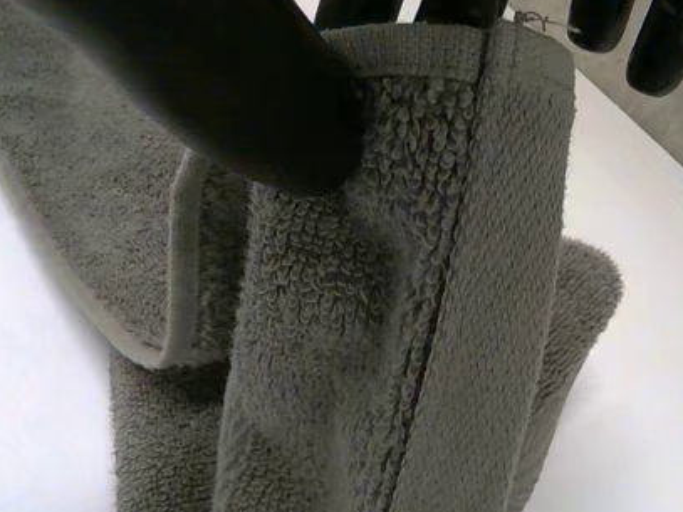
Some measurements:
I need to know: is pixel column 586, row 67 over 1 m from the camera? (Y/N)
N
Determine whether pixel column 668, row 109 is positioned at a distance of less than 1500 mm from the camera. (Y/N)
Y
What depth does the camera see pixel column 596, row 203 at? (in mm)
Approx. 531 mm
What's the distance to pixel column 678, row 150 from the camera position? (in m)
Approx. 0.688 m
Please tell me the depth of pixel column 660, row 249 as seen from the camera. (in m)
Approx. 0.523 m
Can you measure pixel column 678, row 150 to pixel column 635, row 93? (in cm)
Approx. 8.6 cm
